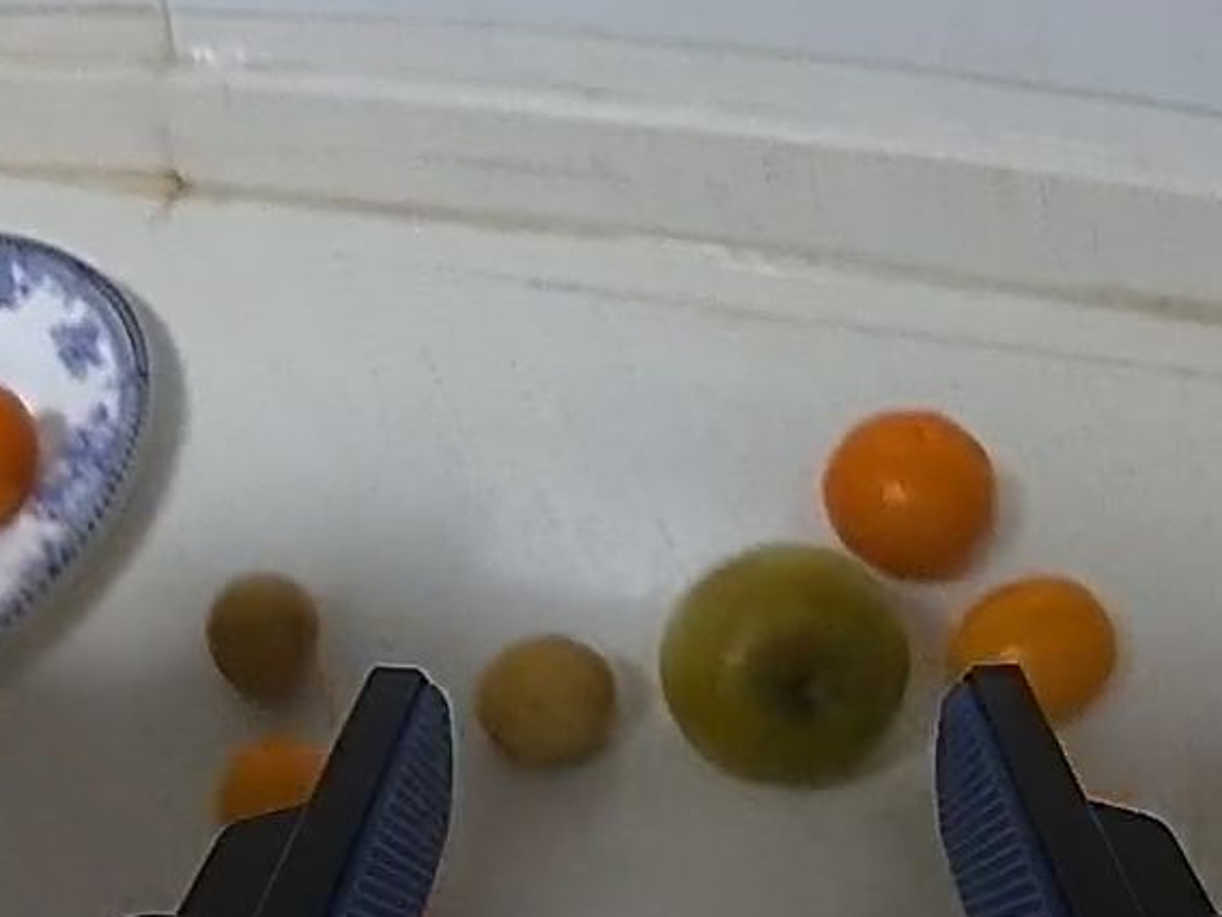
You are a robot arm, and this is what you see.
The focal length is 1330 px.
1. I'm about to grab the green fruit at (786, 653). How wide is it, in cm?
4.7 cm
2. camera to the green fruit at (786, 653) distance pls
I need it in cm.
24.2 cm
